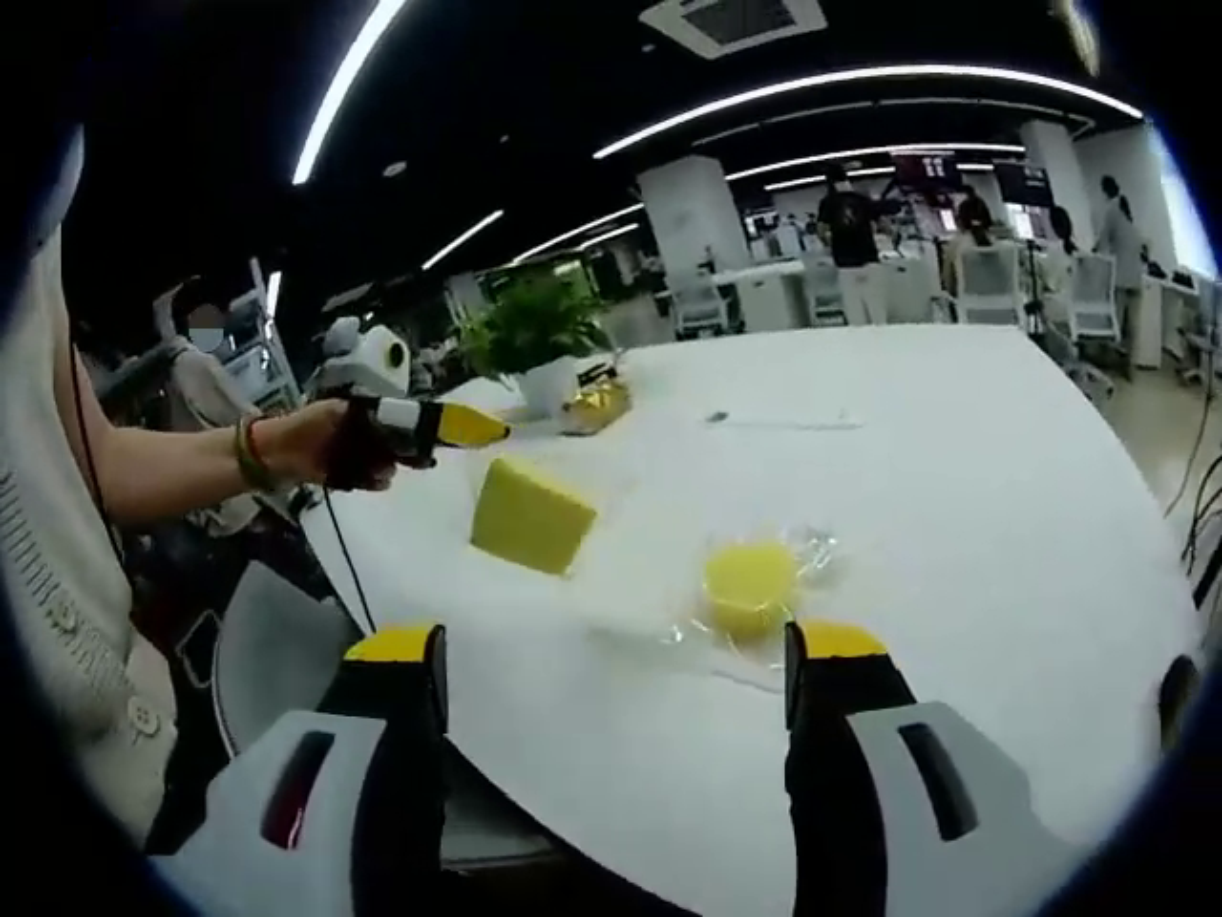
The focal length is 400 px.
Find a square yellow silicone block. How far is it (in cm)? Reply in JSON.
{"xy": [531, 520], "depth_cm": 27.8}
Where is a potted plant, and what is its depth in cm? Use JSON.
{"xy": [541, 323], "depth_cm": 86.9}
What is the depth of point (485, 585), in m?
0.452
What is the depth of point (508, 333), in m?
0.878
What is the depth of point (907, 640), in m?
0.217
